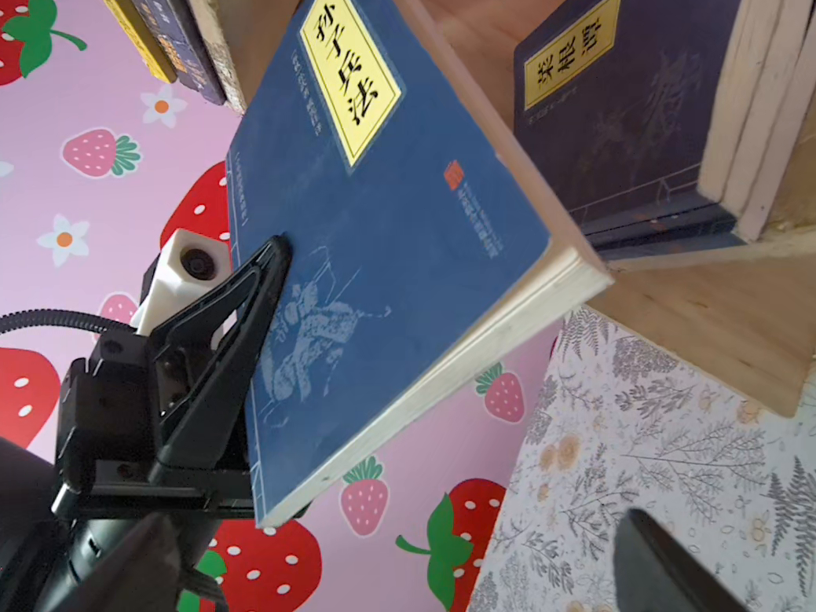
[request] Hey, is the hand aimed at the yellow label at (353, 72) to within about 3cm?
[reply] no
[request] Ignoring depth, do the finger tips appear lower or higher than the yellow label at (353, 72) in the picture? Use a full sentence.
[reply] The finger tips are lower in the picture.
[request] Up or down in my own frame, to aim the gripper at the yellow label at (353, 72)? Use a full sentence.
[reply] For pointing at the yellow label at (353, 72), the required vertical shift in gripper coordinates is up.
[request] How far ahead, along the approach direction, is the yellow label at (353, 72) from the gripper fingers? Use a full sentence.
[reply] The yellow label at (353, 72) lies ahead of the gripper tips, along the gripper axis, by 0.141m.
